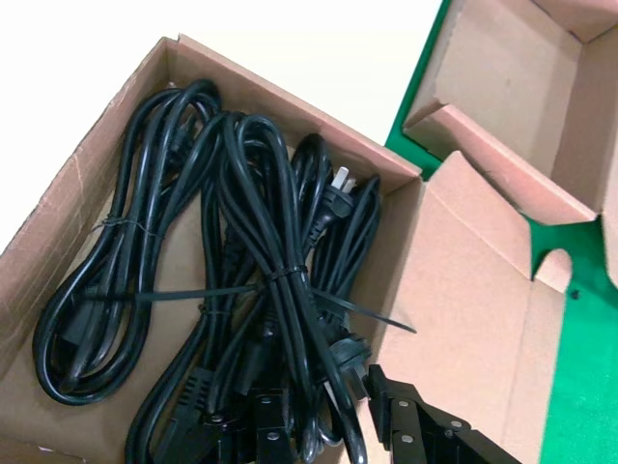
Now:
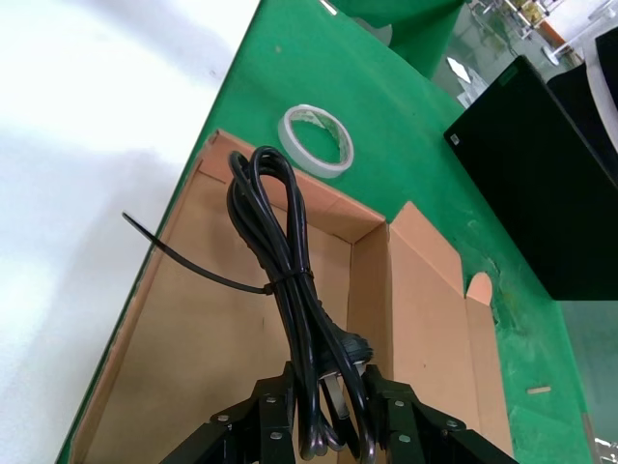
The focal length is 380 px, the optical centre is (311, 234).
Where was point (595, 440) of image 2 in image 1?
out of view
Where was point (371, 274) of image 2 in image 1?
[604, 63]
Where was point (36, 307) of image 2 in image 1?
[380, 27]
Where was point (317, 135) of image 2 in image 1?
out of view
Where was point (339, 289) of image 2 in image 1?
[566, 78]
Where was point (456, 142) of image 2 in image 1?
out of view
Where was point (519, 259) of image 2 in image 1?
out of view
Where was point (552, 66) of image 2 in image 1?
out of view
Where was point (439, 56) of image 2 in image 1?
out of view
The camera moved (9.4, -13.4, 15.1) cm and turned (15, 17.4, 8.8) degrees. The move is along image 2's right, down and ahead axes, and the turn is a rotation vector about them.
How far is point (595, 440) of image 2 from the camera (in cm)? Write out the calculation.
In image 1: out of view, so can't triangulate
Depth ≈ 48.5 cm
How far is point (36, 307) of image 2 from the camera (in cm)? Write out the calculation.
In image 1: (380, 27)
Lens distortion: small
Corrected for the turn = (380, 27) rotated by (-15, -17.4, -8.8) degrees = (240, 143)
Shift in x = 240 − 36 = 204 px
Pixels from centre = 240 − 311 = -71 px
Depth = (focal length × move right − pixels from centre × move ahead) ÷ shift = (380 × 9.4 − (-71) × 15.1) ÷ 204 = (3572 − (-1072.1)) ÷ 204 = 4644.1 ÷ 204 = 22.8 cm
